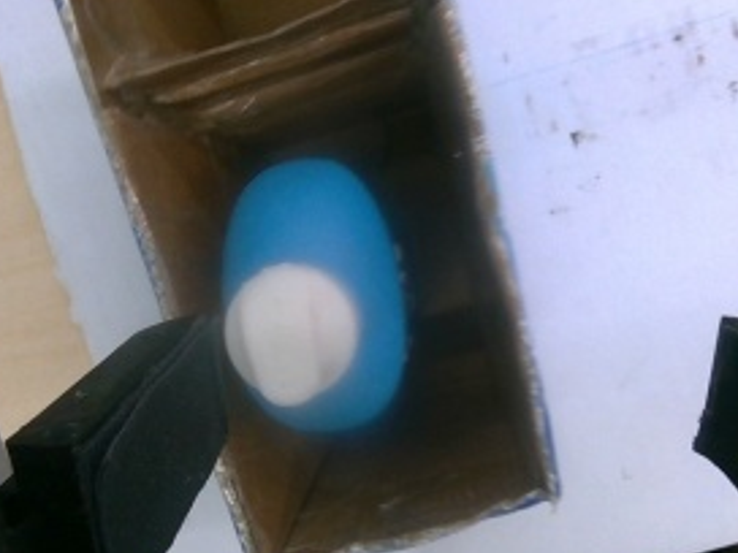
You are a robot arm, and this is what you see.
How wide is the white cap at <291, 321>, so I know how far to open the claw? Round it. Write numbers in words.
Three centimetres

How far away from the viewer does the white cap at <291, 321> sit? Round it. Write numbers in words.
Fourteen centimetres

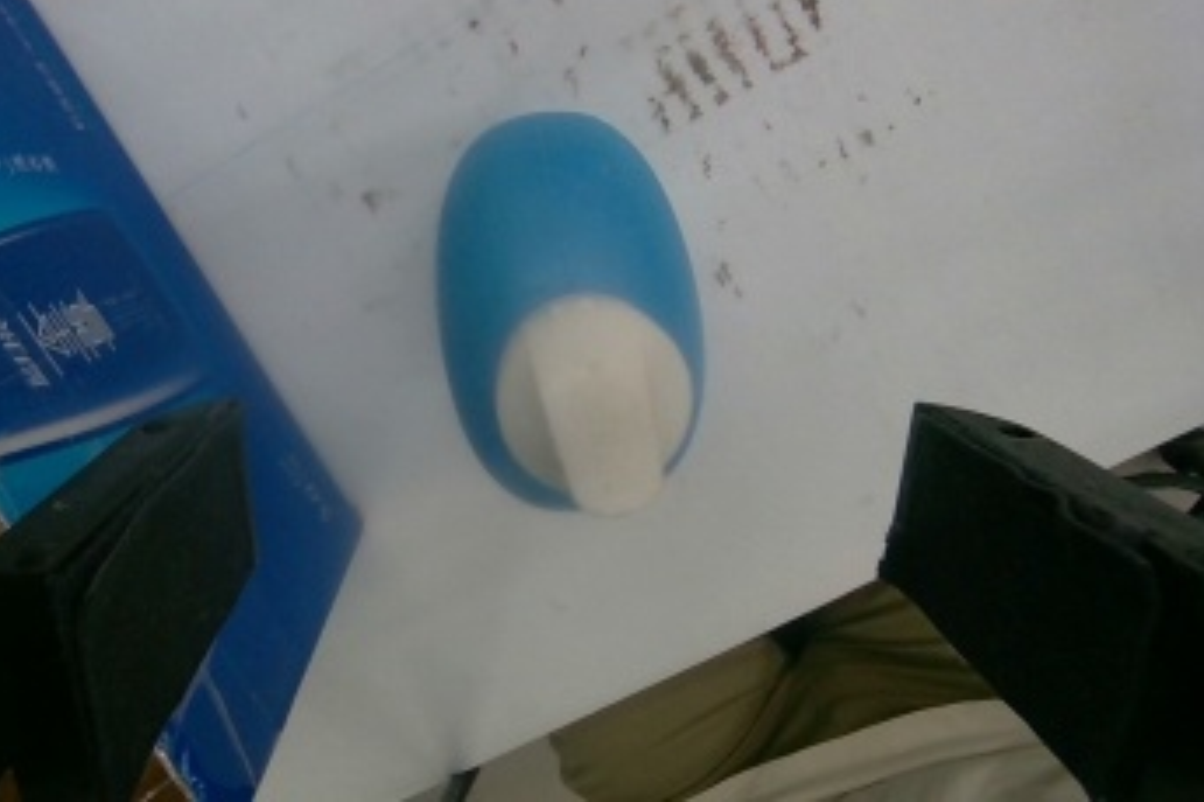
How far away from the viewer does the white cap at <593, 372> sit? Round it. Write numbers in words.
Twelve centimetres

